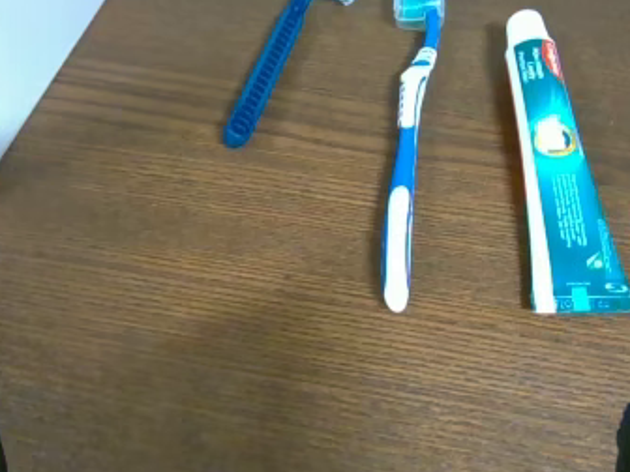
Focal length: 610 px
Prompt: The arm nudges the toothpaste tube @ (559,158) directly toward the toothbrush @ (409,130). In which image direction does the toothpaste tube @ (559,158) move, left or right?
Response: Left

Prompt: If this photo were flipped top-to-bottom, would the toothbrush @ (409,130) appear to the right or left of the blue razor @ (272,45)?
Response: Right

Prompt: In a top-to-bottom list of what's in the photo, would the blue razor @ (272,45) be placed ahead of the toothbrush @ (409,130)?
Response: Yes

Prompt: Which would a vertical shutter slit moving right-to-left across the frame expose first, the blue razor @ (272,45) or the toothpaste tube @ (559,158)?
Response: The toothpaste tube

